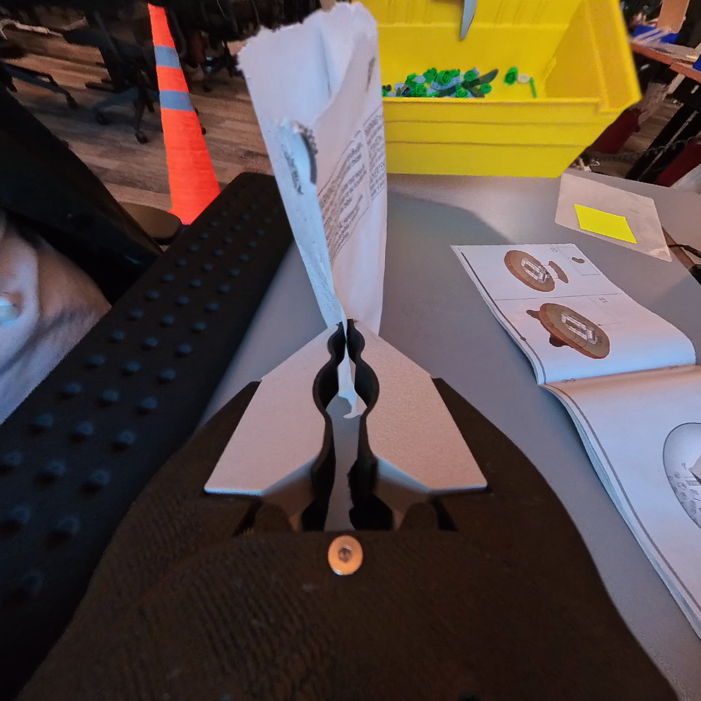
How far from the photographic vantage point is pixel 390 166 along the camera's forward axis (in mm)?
370

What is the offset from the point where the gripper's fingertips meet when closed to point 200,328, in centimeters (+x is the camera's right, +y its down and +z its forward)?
(-11.1, -0.4, 6.7)

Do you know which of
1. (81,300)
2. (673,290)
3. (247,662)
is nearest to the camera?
(247,662)

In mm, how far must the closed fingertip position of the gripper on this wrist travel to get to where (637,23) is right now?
4206

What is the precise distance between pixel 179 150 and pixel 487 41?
128.5cm

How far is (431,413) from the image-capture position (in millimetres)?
83

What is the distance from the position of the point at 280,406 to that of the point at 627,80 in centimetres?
45.3

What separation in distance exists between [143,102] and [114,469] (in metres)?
2.843

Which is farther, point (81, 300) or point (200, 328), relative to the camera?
point (81, 300)

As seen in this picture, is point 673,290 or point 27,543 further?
point 673,290

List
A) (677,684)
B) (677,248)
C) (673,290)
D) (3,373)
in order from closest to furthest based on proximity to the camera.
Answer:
(677,684) → (3,373) → (673,290) → (677,248)

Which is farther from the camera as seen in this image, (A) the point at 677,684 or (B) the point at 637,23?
(B) the point at 637,23

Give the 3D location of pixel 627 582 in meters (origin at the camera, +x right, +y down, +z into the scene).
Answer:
(0.158, 0.133, 0.169)

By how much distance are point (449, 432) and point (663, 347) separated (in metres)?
0.335

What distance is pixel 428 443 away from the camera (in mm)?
75

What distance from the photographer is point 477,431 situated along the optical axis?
0.256 feet

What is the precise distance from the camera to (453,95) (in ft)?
1.343

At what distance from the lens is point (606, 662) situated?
39mm

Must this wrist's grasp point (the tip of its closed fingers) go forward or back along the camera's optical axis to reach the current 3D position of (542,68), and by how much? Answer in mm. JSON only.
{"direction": "forward", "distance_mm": 254}

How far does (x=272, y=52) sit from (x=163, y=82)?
1.561 meters

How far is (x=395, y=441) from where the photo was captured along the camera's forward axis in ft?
0.247

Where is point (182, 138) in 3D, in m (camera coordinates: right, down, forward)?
(-0.687, -0.864, 1.199)

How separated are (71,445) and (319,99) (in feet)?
0.670

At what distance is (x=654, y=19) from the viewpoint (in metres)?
2.355

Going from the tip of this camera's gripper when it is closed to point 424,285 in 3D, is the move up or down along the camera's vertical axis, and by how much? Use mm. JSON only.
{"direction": "up", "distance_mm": 55}

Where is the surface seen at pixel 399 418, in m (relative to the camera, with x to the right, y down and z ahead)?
(0.014, 0.019, 0.082)

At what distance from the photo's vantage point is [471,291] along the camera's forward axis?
31.0cm
